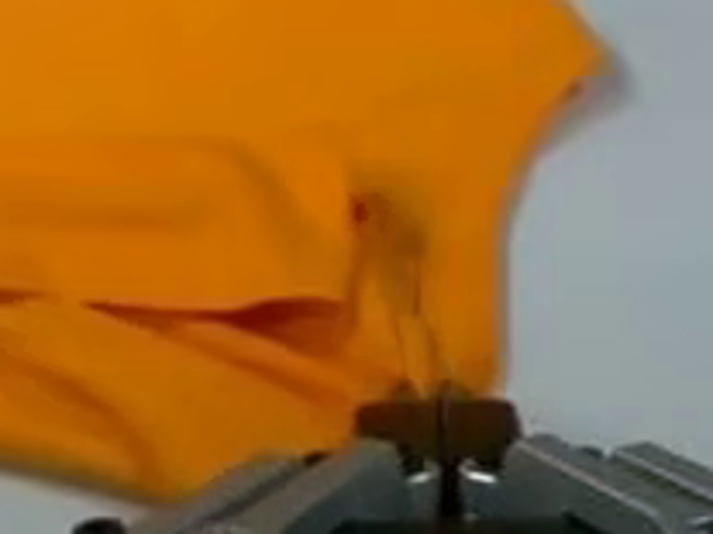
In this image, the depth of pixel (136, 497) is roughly 10 inches.
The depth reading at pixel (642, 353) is 10 inches.
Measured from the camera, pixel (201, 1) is 16 inches away.
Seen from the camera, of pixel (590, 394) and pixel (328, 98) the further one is pixel (328, 98).
